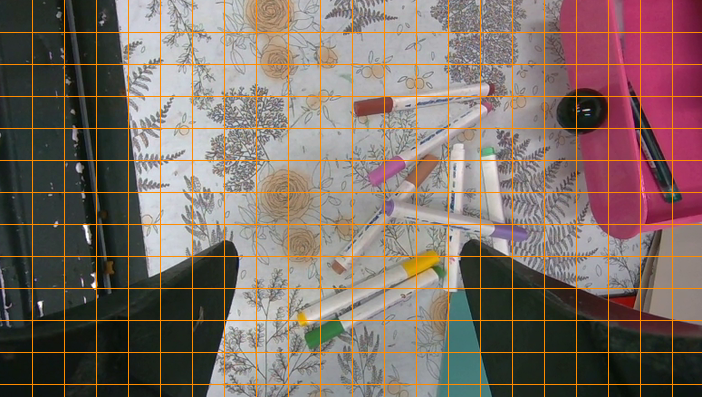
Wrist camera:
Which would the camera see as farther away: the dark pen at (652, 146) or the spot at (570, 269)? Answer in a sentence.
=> The spot at (570, 269) is further away.
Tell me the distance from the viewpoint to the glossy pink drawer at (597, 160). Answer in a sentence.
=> It's 27.2 cm away.
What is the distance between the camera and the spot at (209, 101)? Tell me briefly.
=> Somewhere near 30.2 cm.
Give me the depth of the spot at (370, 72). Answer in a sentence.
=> It's 32.6 cm away.
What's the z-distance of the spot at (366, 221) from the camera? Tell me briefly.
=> About 32.0 cm.
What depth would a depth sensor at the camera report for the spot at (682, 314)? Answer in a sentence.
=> The camera is 34.0 cm from the spot at (682, 314).
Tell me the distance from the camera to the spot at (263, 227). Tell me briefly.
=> Maybe 30.5 cm.
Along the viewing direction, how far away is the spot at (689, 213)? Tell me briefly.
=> Around 26.4 cm.
